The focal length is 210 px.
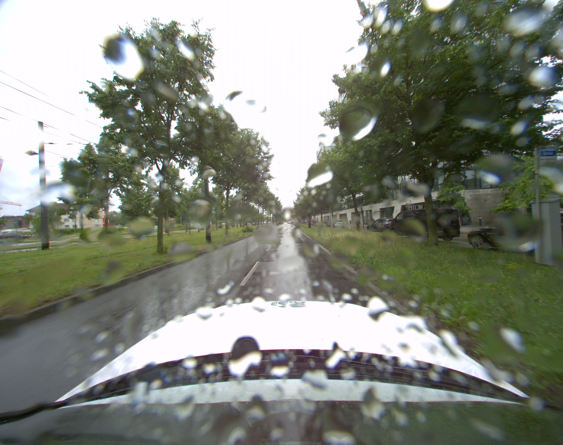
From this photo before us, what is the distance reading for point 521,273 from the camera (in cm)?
482

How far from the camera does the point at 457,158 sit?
771 cm

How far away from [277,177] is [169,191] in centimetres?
1920

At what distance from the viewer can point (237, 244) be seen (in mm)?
14051

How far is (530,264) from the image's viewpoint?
18.0 feet

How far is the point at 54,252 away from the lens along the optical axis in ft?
43.1

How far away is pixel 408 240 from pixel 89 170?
23405 mm

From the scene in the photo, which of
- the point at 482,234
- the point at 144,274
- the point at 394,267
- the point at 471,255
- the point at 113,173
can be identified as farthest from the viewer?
the point at 113,173

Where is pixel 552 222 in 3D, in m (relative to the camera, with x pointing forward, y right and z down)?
(5.46, 6.94, 0.03)

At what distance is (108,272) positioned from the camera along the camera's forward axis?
18.8ft

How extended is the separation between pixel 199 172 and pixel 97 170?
12865 mm

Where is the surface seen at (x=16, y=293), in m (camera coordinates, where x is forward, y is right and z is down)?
(4.77, -6.10, 1.61)

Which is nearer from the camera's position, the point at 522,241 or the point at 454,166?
the point at 522,241

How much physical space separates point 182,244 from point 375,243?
469 inches

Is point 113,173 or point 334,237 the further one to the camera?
point 113,173

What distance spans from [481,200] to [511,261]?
28.1 meters

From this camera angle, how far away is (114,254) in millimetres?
10983

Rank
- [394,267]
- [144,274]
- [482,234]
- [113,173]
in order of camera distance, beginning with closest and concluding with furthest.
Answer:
[394,267]
[144,274]
[482,234]
[113,173]

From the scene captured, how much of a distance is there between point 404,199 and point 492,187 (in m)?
10.5

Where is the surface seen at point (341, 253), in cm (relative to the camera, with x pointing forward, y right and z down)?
(850, 228, 126)

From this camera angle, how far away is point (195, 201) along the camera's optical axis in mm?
38195

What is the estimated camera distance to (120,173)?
19.8m

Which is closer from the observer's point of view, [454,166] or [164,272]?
[164,272]
